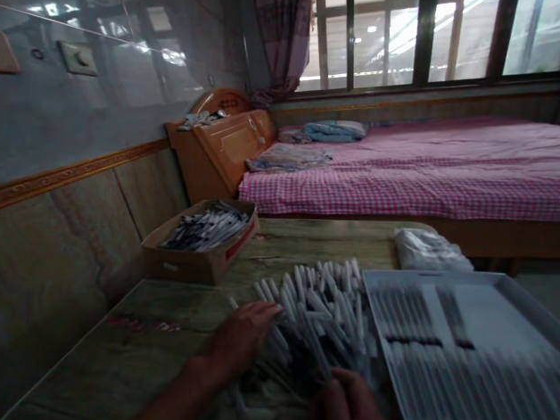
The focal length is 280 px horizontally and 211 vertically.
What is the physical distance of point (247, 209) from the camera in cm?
77.8

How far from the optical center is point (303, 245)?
754 mm

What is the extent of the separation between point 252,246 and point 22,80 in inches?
26.86

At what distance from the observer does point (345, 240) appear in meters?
0.760

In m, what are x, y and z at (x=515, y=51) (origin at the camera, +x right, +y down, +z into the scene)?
(3.005, -2.666, 3.261)

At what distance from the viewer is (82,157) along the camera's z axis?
2.096 ft

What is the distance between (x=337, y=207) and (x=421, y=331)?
0.591 meters

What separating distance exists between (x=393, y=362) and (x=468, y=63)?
5958 mm

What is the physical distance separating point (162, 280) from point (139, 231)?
0.309 m

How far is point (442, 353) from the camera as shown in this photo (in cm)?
45.6

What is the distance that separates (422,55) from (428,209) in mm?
2135

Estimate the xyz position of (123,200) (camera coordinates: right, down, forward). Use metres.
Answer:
(-0.453, -0.039, 0.799)

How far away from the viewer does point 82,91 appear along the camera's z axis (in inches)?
24.02

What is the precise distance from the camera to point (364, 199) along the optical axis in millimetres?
1021

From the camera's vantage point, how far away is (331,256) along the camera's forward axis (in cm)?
69.2

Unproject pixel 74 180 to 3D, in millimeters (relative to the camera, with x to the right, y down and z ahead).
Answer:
(-477, -89, 625)

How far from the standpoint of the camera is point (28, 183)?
0.523 meters
